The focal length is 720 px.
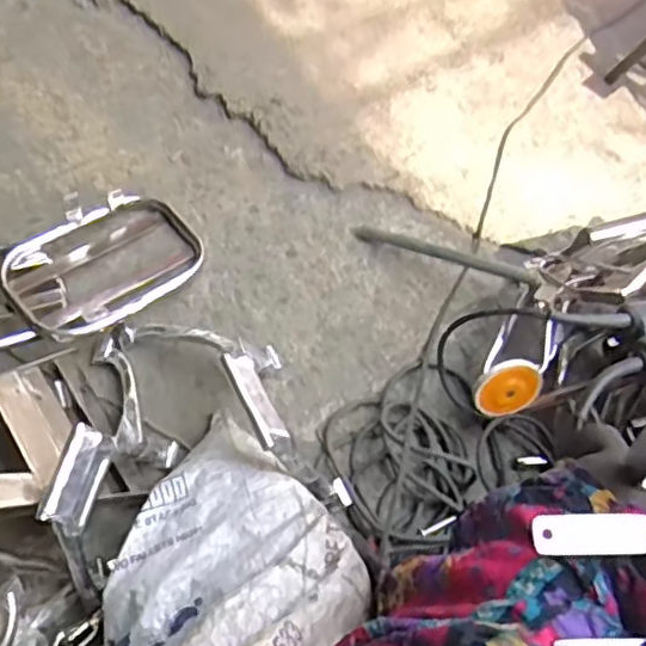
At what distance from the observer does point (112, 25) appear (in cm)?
145.3

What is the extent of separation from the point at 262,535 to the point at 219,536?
1.98 inches

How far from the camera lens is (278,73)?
134.1cm

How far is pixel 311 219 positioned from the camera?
4.053ft

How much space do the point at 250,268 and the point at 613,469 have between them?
755 mm

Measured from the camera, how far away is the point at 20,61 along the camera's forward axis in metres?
1.413

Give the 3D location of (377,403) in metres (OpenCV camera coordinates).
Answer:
(0.082, 0.121, 1.081)

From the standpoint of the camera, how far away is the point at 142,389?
1.071 m

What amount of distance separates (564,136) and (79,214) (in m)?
0.840

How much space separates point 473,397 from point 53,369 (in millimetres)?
616

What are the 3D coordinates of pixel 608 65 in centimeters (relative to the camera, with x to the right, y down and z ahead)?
(53.0, -47.9, 137.3)

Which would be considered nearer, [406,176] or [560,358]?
[560,358]

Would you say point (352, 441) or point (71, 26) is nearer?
point (352, 441)

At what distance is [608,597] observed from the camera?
18.43 inches

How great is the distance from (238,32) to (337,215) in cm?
44.7

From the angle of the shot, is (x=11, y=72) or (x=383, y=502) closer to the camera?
(x=383, y=502)

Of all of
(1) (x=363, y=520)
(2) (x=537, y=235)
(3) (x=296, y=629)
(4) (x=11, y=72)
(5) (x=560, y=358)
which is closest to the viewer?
(3) (x=296, y=629)

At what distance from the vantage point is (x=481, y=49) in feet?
4.571

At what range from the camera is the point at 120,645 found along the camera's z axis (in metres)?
0.770

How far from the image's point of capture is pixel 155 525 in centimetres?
84.1

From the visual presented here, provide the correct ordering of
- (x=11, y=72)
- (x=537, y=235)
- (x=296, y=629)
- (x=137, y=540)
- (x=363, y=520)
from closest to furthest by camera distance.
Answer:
(x=296, y=629)
(x=137, y=540)
(x=363, y=520)
(x=537, y=235)
(x=11, y=72)

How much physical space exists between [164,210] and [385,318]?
0.410m

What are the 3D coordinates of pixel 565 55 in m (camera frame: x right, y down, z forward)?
(0.462, -0.510, 1.406)
